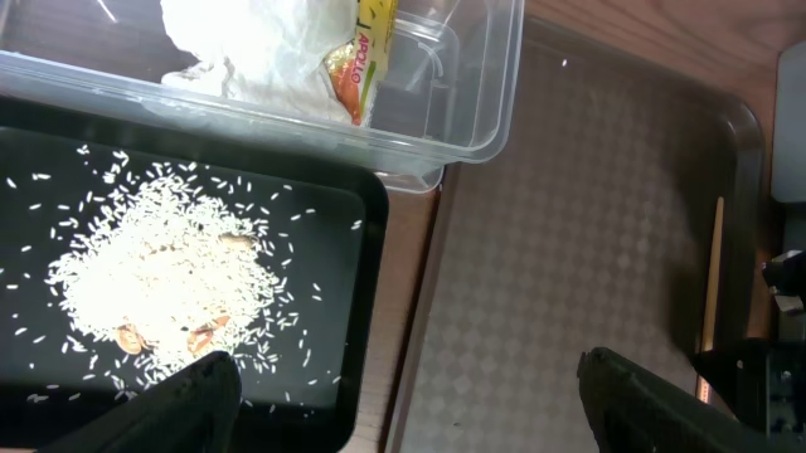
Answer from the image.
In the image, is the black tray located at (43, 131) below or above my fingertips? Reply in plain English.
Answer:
The black tray located at (43, 131) appears above the fingertips in the image.
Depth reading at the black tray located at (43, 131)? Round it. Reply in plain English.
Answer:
It's about 26cm away.
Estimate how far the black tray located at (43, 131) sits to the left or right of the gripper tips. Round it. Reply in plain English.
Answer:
Something like 24cm to the left.
